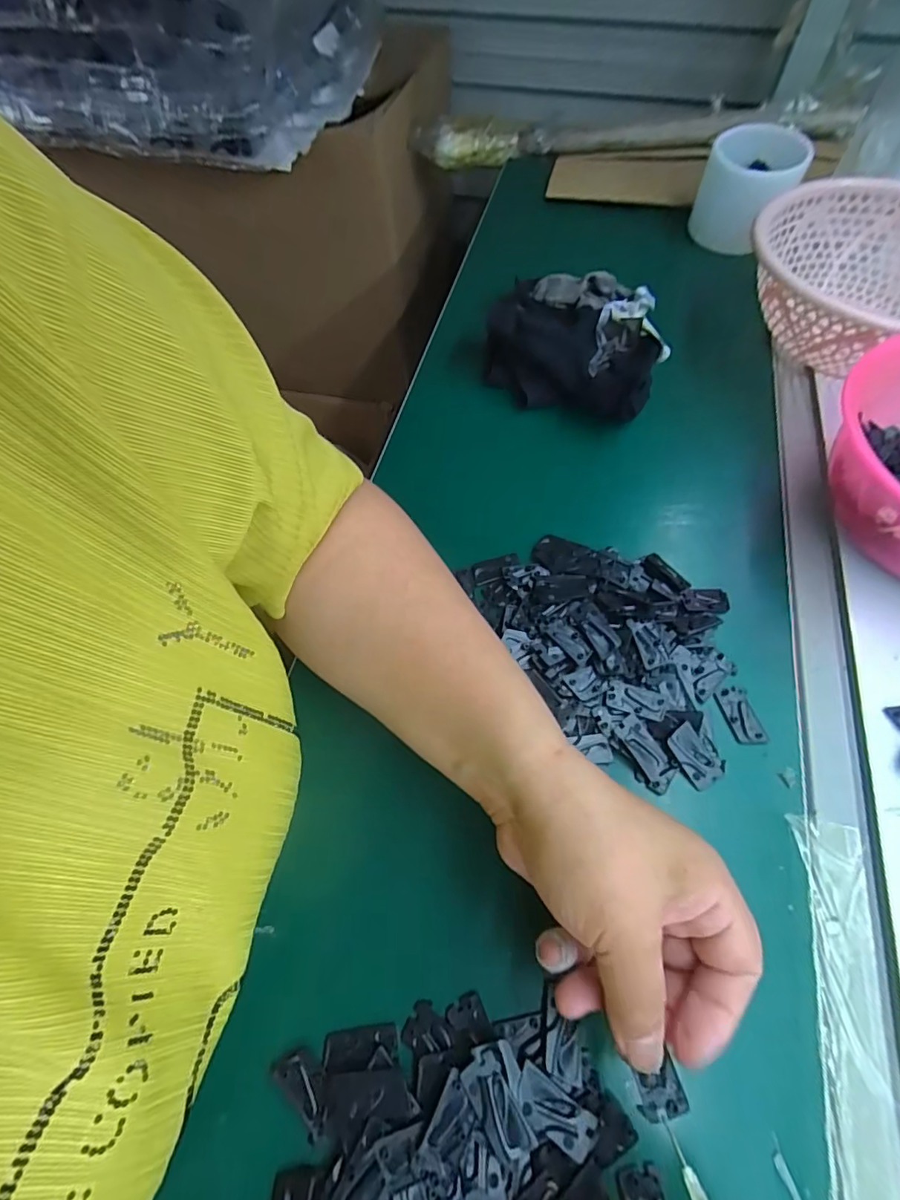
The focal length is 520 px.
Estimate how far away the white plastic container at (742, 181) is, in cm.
51.4
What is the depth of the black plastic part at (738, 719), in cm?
29.9
